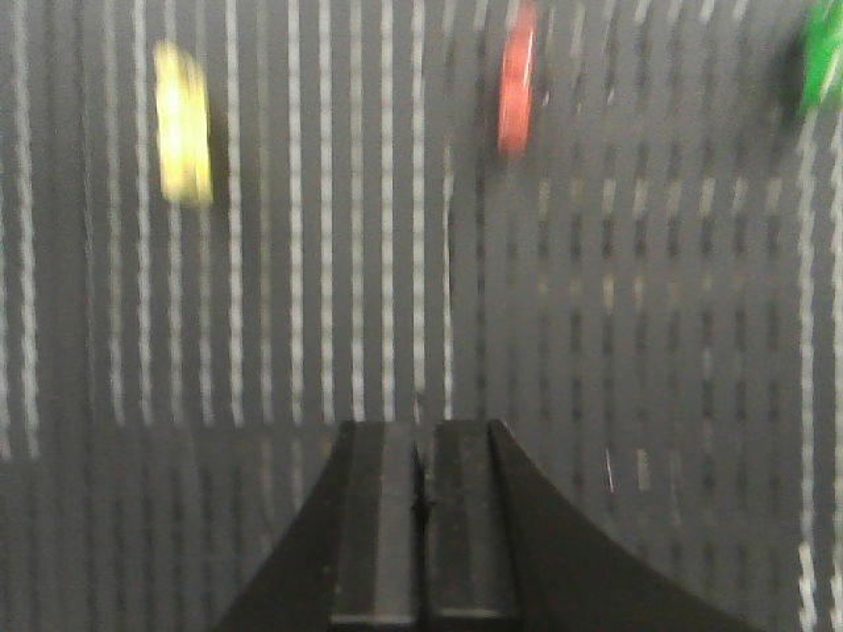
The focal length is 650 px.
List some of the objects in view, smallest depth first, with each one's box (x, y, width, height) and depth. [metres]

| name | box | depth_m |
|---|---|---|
| red object | [498, 1, 39, 157] | 0.312 |
| green object | [800, 0, 43, 115] | 0.314 |
| yellow object | [154, 42, 58, 165] | 0.333 |

